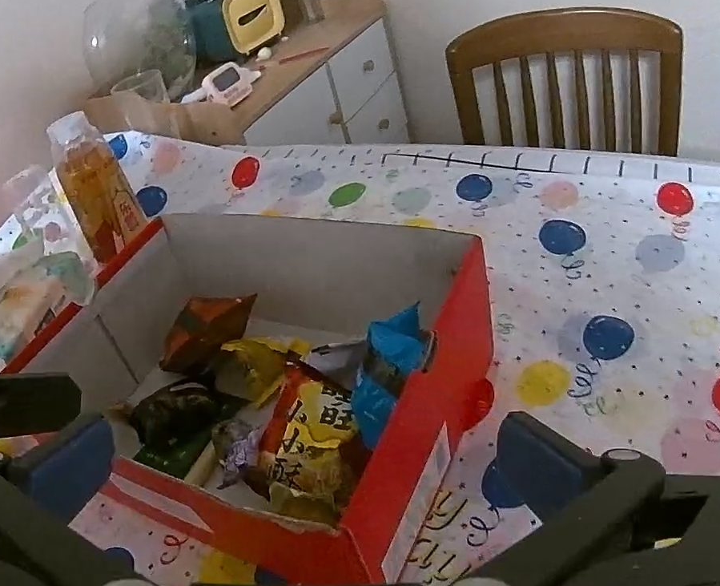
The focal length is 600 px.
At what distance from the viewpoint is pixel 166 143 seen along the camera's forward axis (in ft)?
2.419

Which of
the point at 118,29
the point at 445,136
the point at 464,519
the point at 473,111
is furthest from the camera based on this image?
the point at 445,136

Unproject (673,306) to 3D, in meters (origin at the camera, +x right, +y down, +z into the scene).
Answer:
(0.241, 0.012, 0.416)

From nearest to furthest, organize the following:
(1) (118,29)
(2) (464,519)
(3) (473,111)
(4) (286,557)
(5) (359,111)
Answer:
(4) (286,557), (2) (464,519), (1) (118,29), (3) (473,111), (5) (359,111)

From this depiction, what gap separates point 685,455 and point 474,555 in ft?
0.472

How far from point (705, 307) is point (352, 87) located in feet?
2.788

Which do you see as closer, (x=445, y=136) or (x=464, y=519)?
(x=464, y=519)

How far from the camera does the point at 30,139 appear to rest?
0.846 meters

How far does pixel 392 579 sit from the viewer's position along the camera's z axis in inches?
11.59

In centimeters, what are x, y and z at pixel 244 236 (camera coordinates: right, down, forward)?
(-8.8, -4.4, 45.3)

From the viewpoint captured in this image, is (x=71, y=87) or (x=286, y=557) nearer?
(x=286, y=557)

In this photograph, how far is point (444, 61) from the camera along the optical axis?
122.9 cm

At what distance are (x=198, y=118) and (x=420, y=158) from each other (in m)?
0.355

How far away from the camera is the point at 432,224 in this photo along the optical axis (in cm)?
56.6

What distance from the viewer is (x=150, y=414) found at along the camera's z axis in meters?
0.398

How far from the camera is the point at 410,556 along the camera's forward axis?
316 mm

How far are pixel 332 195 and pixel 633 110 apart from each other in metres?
0.686

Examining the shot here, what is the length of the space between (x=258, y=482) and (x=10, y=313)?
294 millimetres

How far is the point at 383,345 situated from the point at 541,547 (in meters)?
0.251

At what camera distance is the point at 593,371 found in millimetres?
391

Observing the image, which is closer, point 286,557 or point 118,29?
point 286,557

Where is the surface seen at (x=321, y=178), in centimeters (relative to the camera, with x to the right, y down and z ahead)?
(-4.3, -13.1, 67.8)

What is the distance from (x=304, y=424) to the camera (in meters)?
0.330
